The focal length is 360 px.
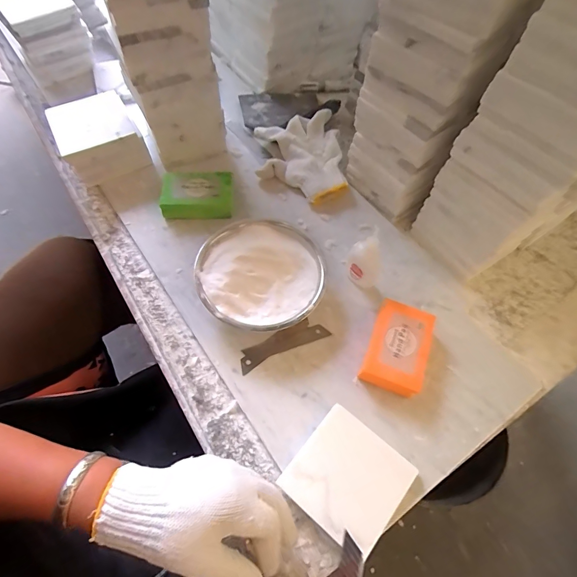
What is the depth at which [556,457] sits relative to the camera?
122.4 centimetres

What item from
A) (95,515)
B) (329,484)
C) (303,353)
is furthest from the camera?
(303,353)

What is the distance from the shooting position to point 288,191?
541mm

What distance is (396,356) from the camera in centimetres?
39.3

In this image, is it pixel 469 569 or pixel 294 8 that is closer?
pixel 294 8

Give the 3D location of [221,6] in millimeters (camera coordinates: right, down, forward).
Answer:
(-117, -480, 636)

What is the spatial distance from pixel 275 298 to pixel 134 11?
333 millimetres

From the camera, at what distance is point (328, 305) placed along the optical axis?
450 millimetres

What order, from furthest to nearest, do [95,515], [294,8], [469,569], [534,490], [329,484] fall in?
1. [534,490]
2. [469,569]
3. [294,8]
4. [329,484]
5. [95,515]

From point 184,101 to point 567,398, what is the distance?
64.98 inches

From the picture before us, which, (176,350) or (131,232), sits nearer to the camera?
(176,350)

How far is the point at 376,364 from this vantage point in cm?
39.3

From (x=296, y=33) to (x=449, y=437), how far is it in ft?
2.02

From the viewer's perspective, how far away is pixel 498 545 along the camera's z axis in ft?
3.42

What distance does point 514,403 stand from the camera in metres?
0.41

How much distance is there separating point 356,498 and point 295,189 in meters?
0.40

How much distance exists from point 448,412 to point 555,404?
49.74 inches

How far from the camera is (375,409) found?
392 millimetres

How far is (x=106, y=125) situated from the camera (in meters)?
0.59

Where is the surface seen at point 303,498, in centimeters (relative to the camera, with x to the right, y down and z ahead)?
(1.3, 19.9, 33.7)

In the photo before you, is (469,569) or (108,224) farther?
(469,569)

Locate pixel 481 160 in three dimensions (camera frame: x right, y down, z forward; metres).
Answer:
(0.192, -0.127, 0.380)

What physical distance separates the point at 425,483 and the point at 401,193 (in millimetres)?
339
